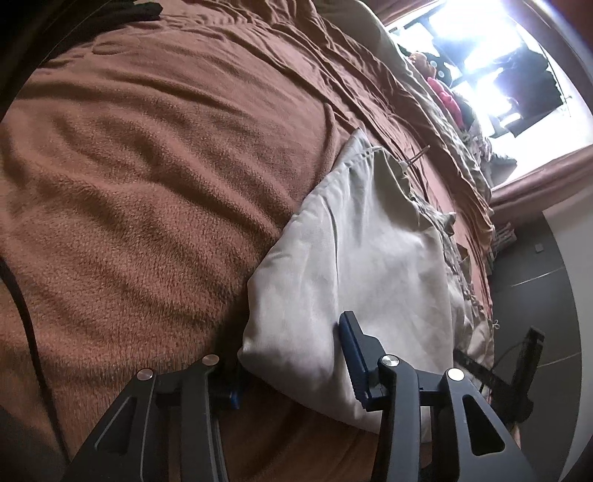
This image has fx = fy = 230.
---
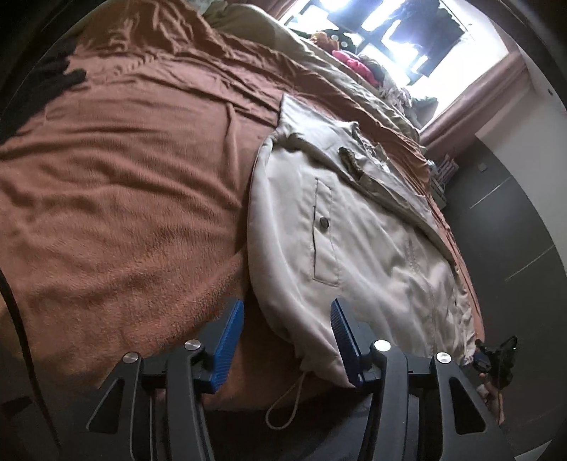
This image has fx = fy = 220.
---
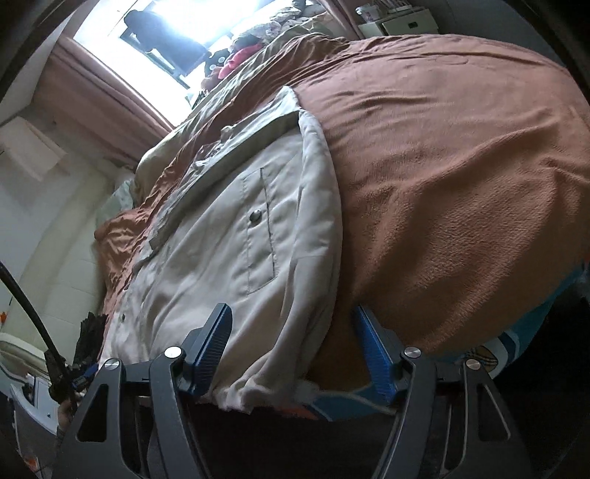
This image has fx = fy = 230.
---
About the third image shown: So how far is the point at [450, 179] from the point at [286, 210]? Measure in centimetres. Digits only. 13.0
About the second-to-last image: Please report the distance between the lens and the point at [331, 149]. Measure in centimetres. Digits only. 41.7
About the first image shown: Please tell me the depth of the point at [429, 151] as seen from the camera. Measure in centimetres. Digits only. 64.0
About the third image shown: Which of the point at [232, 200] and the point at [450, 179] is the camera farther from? point at [232, 200]
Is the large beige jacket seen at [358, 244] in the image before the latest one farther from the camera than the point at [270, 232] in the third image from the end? Yes.
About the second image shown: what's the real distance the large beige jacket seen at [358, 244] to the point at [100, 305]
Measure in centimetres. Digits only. 28.1
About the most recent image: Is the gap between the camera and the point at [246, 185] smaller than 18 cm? No.
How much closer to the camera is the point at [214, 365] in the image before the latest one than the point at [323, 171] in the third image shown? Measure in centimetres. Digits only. 9.7
